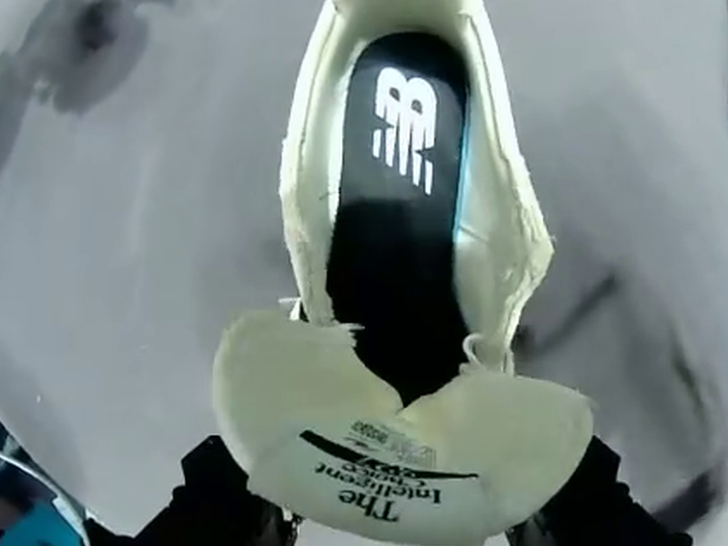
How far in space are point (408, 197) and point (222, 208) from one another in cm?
11.7

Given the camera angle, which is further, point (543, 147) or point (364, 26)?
point (543, 147)

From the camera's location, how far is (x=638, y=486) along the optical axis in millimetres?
206

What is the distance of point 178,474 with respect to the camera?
235mm

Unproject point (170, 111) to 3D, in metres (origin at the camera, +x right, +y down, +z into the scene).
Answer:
(-0.133, -0.108, 0.206)

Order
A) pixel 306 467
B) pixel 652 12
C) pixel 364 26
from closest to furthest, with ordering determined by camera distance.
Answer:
pixel 306 467 → pixel 364 26 → pixel 652 12

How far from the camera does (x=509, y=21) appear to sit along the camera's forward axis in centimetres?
18.2

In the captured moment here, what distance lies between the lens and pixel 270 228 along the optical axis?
208 mm

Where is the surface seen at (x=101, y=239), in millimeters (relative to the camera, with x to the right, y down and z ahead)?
(-195, -25, 220)

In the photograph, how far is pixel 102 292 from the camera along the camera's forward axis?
22.4cm

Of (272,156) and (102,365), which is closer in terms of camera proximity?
(272,156)

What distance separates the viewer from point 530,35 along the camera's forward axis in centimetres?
18.2

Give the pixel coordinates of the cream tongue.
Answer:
[402,444]

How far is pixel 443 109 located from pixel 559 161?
0.290ft

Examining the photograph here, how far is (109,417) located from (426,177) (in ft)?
0.992

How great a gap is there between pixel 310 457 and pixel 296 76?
20.6 cm

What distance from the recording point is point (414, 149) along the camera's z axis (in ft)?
0.520

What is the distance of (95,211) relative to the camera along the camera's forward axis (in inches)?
8.58

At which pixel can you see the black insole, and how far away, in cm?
[395, 178], 16.1 cm
